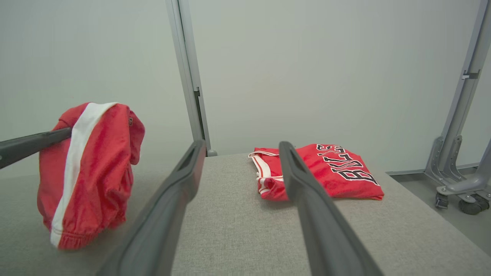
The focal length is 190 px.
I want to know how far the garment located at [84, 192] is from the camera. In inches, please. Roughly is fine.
7 in
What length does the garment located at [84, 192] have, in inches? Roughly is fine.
6 in
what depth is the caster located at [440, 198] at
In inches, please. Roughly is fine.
26 in
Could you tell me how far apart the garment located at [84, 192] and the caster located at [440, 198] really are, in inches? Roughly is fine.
40 in
